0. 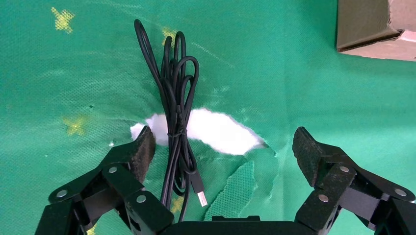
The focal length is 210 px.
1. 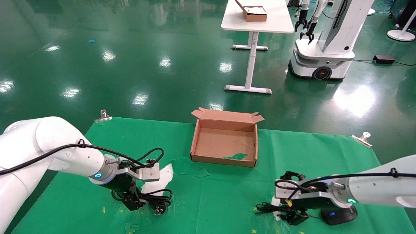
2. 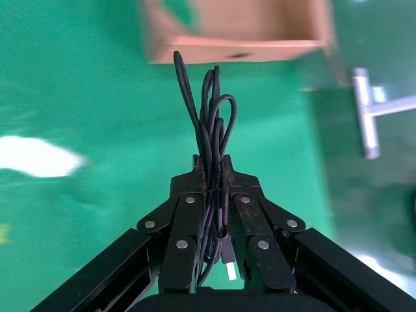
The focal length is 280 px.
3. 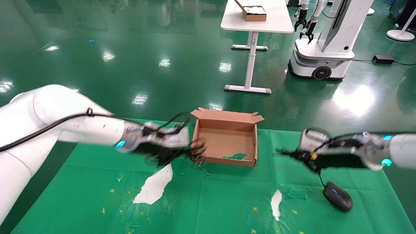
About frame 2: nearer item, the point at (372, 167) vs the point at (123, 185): the point at (123, 185)
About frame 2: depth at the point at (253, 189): 125 mm
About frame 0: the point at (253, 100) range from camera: 183 mm
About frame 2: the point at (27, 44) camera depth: 234 mm
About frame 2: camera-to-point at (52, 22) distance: 245 mm
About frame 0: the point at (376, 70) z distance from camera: 222 mm
